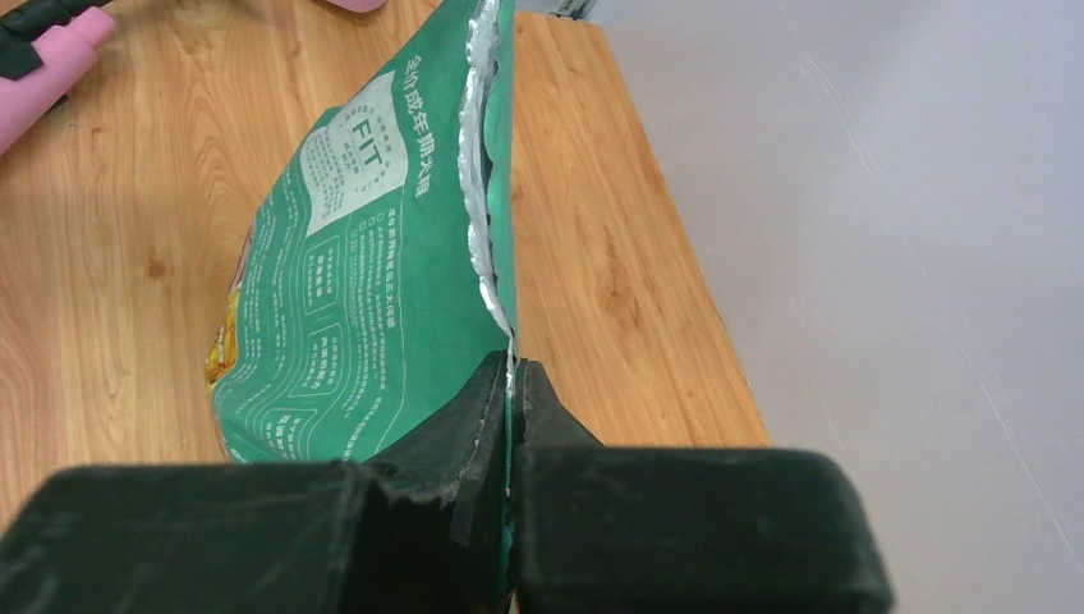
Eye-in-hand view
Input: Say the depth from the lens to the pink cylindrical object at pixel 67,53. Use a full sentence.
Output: The camera is separated from the pink cylindrical object at pixel 67,53 by 41.2 centimeters.
